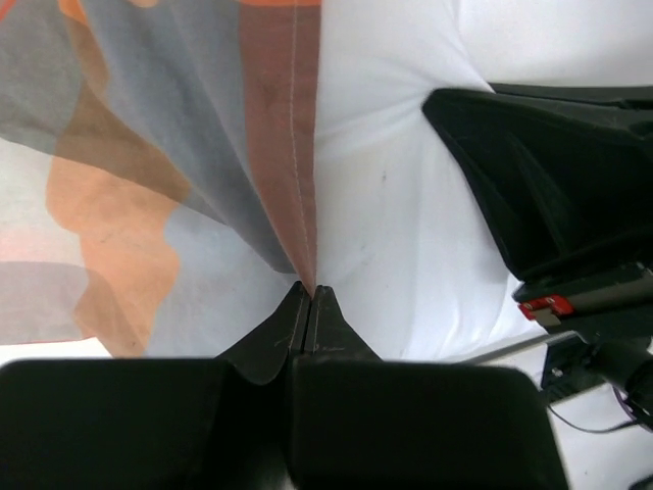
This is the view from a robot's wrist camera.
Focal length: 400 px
What's the depth of the pillowcase @ 153,152 in this frame? Answer in a sentence. -> From the viewpoint of this photo, the pillowcase @ 153,152 is 0.171 meters away.
At what distance from the camera does the point at 282,163 appear? Answer in a sentence. -> The camera is separated from the point at 282,163 by 0.154 meters.
Determine whether the point at 280,45 or the point at 427,149 is closer to the camera. Answer in a sentence. -> Of the point at 427,149 and the point at 280,45, the one nearer the lens is the point at 280,45.
What's the depth to the pillow @ 388,152? Answer in a sentence. -> In this image, the depth of the pillow @ 388,152 is roughly 0.168 meters.
In terms of depth, which comes first from the camera: the point at 287,113 or the point at 411,303? Answer in a sentence. -> When the point at 287,113 and the point at 411,303 are compared by distance to the camera, the closer is the point at 287,113.
Please verify whether the lens is less than 0.07 meters from the point at 271,77. (Y/N) -> N.
Not the pixel distance, the real one: how far is the pillowcase @ 153,152 from the pillow @ 388,152? Answer in a sentence. -> The pillowcase @ 153,152 and the pillow @ 388,152 are 0.100 meters apart.
